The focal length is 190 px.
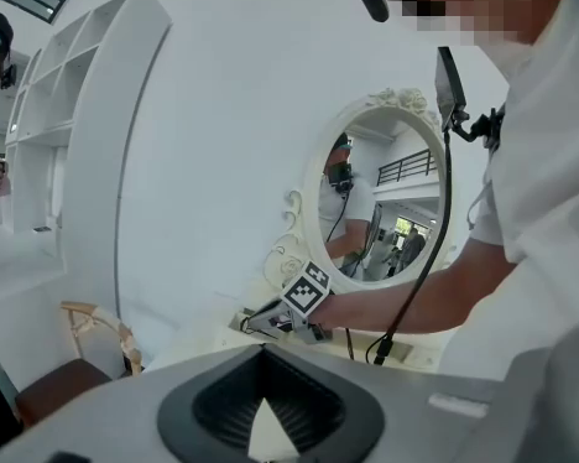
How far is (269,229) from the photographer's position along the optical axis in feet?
2.044

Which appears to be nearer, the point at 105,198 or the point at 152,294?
the point at 105,198

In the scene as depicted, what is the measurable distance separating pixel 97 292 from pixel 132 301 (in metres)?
0.187

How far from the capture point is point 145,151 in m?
0.619

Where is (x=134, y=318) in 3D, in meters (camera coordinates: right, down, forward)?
(-0.804, 0.444, 0.699)

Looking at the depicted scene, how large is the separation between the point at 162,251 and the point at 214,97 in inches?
25.40

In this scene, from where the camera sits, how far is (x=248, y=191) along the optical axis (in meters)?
0.617

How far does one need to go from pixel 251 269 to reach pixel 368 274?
0.416m

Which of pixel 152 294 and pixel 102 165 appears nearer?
pixel 102 165

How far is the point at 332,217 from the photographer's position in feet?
2.059

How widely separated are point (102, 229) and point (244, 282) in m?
0.664

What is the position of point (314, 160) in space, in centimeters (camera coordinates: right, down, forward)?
(8.0, -21.9, 57.4)

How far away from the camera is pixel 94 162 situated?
0.471 meters

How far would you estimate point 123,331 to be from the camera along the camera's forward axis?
15.84 inches

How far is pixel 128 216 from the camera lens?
2.119 ft

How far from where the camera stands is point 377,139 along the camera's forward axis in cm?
62.4

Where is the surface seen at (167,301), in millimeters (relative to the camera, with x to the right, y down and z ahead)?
(-541, 307, 683)

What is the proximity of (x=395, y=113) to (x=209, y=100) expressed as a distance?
0.662 metres

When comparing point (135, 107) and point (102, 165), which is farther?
point (135, 107)

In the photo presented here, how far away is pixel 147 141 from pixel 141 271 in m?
0.577

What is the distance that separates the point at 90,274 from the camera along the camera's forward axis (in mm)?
509
